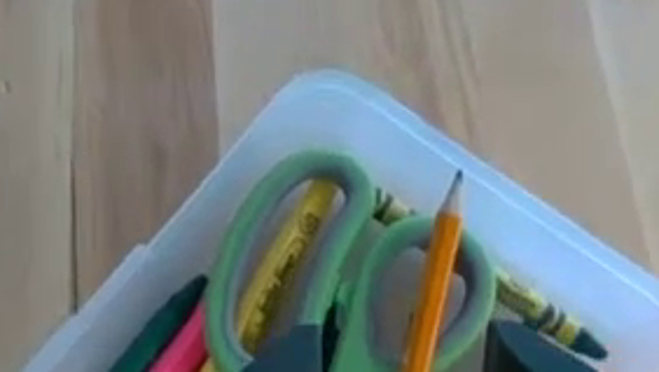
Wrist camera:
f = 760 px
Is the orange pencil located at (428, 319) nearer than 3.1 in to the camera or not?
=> nope
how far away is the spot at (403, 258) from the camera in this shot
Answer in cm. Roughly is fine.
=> 21 cm
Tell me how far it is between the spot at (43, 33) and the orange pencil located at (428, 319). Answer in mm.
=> 150 mm
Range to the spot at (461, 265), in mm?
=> 210 mm
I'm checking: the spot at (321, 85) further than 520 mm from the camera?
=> nope
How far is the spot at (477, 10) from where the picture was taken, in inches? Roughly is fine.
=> 11 in
